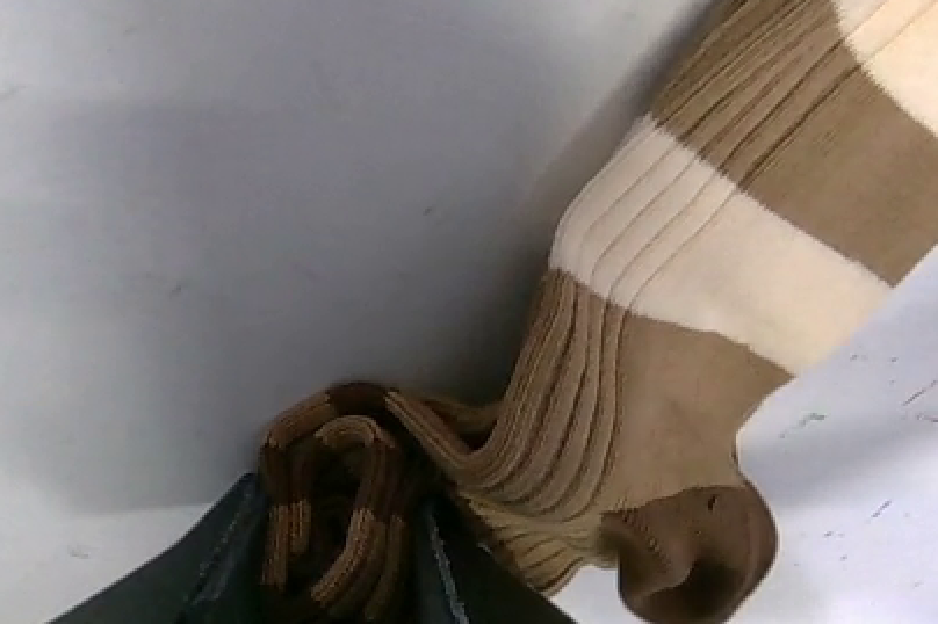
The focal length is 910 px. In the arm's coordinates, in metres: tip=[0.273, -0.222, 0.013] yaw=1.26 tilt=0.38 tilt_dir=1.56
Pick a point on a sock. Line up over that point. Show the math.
Sock: pixel (929, 33)
Spot straight below the gripper: (345, 496)
Offset right in the image ≈ 0.082 m
Offset up in the image ≈ 0.067 m
Image right, in the arm's axes = (cos(yaw), sin(yaw)) = (cos(1.26), sin(1.26)) = (0.306, 0.952)
Image up, in the arm's axes = (-sin(yaw), cos(yaw)) = (-0.952, 0.306)
Move = offset right · image right + offset up · image up = 0.082 · (0.306, 0.952) + 0.067 · (-0.952, 0.306) = (-0.039, 0.099) m
Target = tip + move = (0.273, -0.222) + (-0.039, 0.099) = (0.234, -0.123) m
Distance to move = √((-0.039)² + 0.099²) = 0.106 m
Lined up already (within 0.02 m)? 0.106 ≥ 0.02, so no
